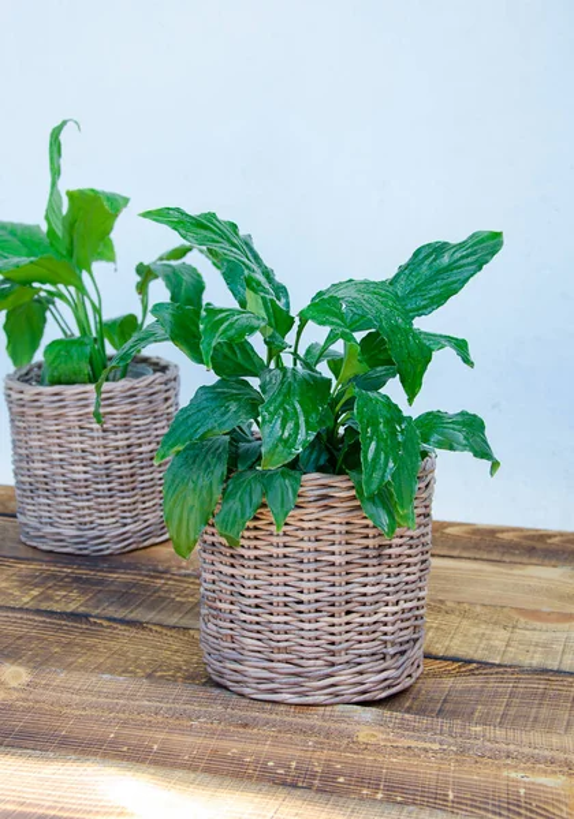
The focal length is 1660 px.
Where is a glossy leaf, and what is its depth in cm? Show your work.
Position in the image: (53, 189)
Edge pixels: (53, 246), (62, 120)
Apparent span = sqrt((62 - 53)^2 + (246 - 120)^2) = 126 px
Physical span: about 13.0 cm
Distance from the camera = focal length * physical span / apparent span = 1660 * 13.0 / 126 = 171.3 cm
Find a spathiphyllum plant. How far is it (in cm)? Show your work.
Position in the image: (301, 382)
Edge pixels: (96, 412), (465, 341)
Apparent span = sqrt((465 - 96)^2 + (412 - 341)^2) = 376 px
Physical span: about 31.4 cm
Distance from the camera = focal length * physical span / apparent span = 1660 * 31.4 / 376 = 138.6 cm
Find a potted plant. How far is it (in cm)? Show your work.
Position in the image: (309, 467)
Edge pixels: (309, 700), (321, 291)
Apparent span = sqrt((321 - 309)^2 + (700 - 291)^2) = 409 px
Physical span: about 34.5 cm
Distance from the camera = focal length * physical span / apparent span = 1660 * 34.5 / 409 = 140.0 cm
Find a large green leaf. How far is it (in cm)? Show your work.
Position in the image: (222, 249)
Edge pixels: (161, 208), (289, 305)
Apparent span = sqrt((289 - 161)^2 + (305 - 208)^2) = 161 px
Physical span: about 13.2 cm
Distance from the camera = focal length * physical span / apparent span = 1660 * 13.2 / 161 = 136.1 cm
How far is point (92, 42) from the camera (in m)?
1.989
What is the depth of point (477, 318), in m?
1.966
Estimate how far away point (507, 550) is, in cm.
180.0
